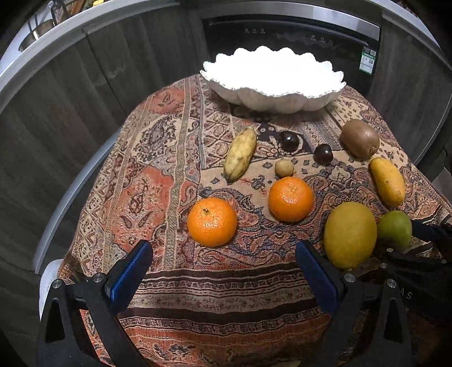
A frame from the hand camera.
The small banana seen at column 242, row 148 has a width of 2.9 centimetres.
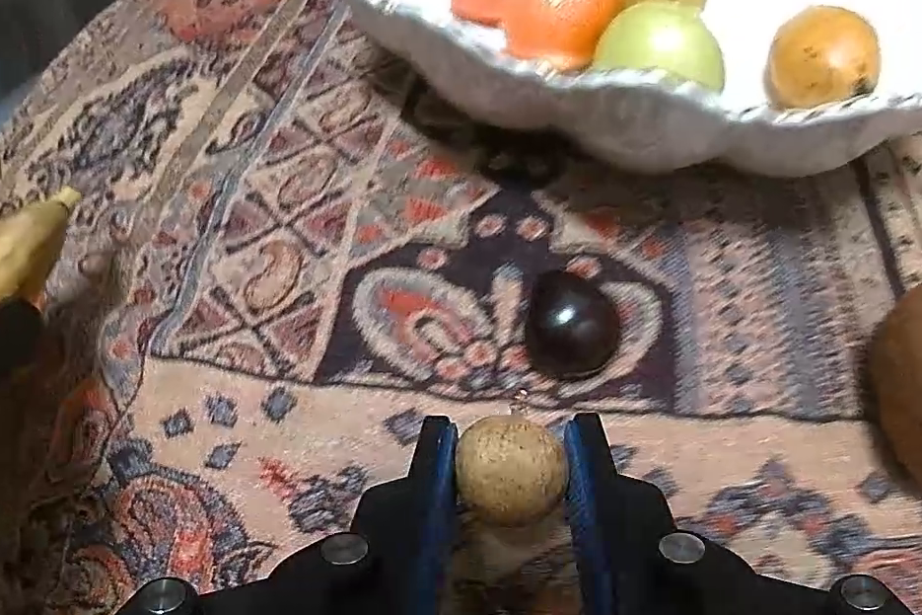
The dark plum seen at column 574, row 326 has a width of 2.5 centimetres.
